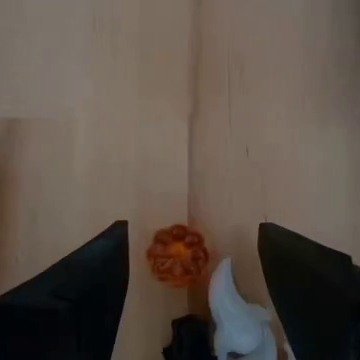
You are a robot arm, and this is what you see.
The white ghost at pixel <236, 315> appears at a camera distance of 11.7 centimeters.
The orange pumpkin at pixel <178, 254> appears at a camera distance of 12.4 centimeters.
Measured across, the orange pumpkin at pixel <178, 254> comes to 2.3 centimeters.
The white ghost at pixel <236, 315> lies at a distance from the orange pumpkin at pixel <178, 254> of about 3.0 centimeters.
